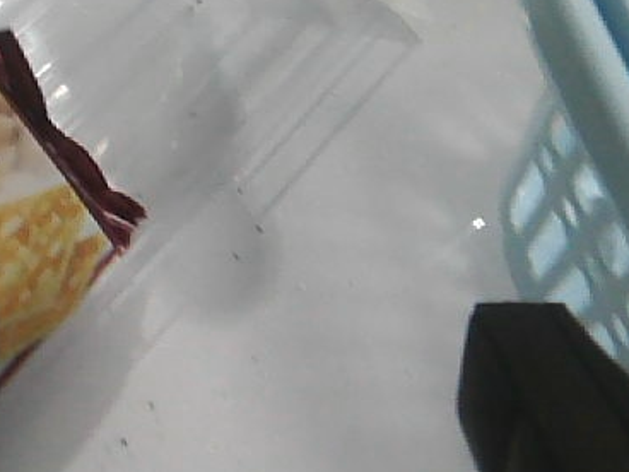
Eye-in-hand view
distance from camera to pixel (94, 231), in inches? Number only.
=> 12.6
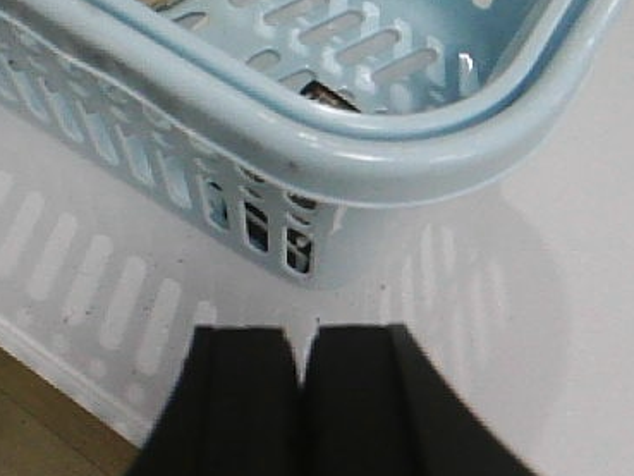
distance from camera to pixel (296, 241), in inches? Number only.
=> 12.9
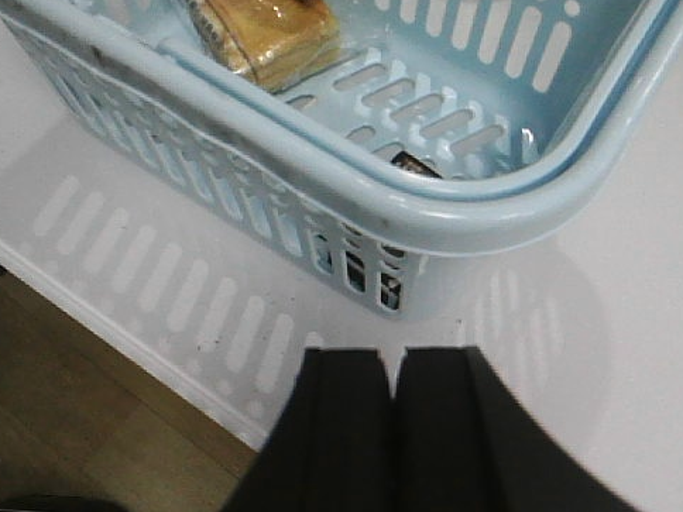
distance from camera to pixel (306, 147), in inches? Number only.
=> 8.1
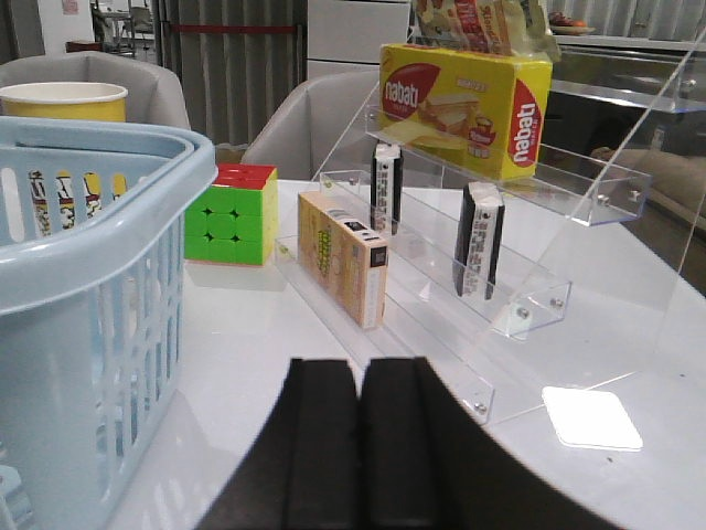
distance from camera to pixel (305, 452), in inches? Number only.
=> 3.3
